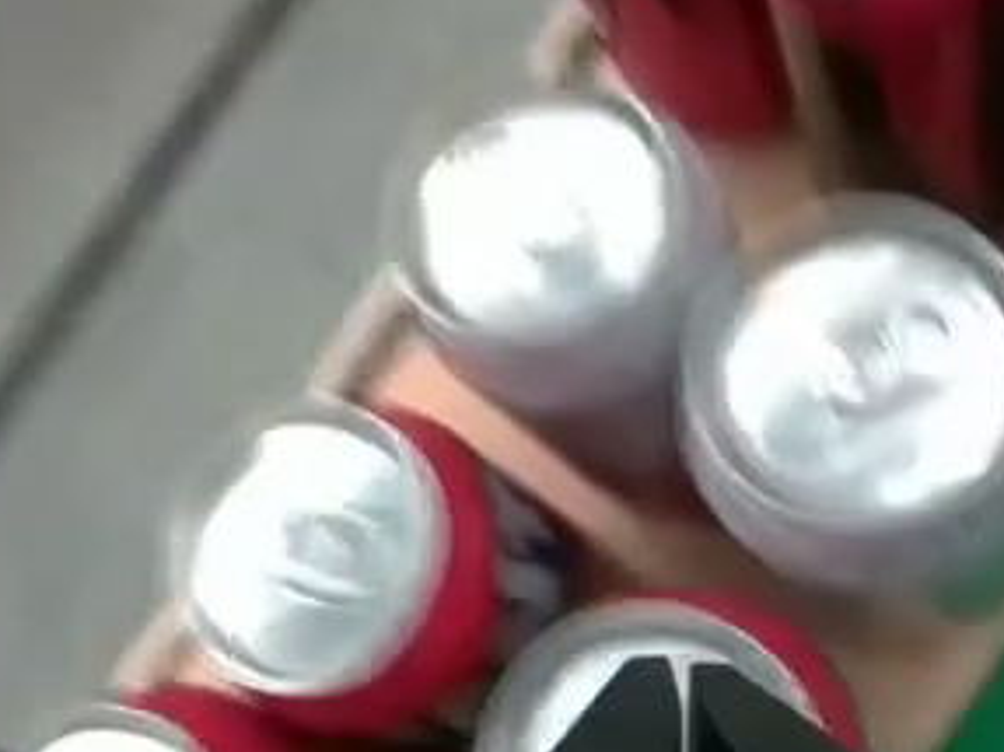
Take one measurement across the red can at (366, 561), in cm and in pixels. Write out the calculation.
Physical span ≈ 5.8 cm
Edges: (241, 687), (473, 454)
Span in the image = √((473 - 241)² + (687 - 454)²) = 329 px
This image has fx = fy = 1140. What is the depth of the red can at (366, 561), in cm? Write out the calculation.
Depth = focal length · physical span / span in the image = 1140 · 5.8 / 329 = 20.1 cm
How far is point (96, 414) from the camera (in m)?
1.54
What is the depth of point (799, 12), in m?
0.22
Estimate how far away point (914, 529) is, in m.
0.17
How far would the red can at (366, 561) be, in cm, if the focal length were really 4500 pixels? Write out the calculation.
Depth = focal length · physical span / span in the image = 4500 · 5.8 / 329 = 79.3 cm
